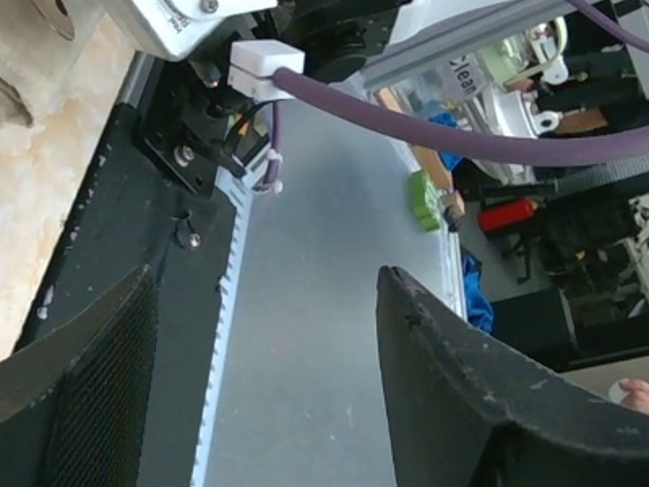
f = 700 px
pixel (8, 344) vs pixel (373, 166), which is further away pixel (373, 166)
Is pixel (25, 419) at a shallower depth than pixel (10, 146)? yes
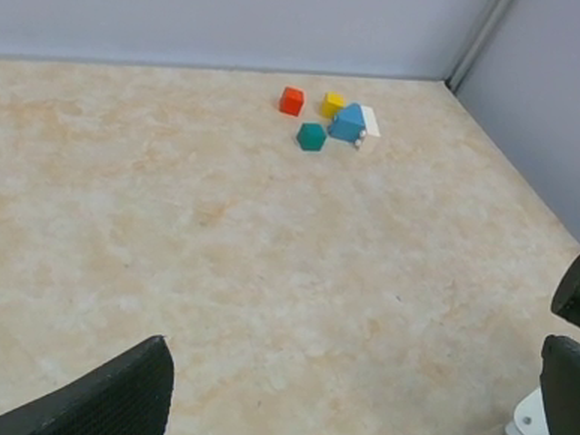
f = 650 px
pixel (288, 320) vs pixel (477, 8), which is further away pixel (477, 8)
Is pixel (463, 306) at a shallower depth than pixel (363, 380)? no
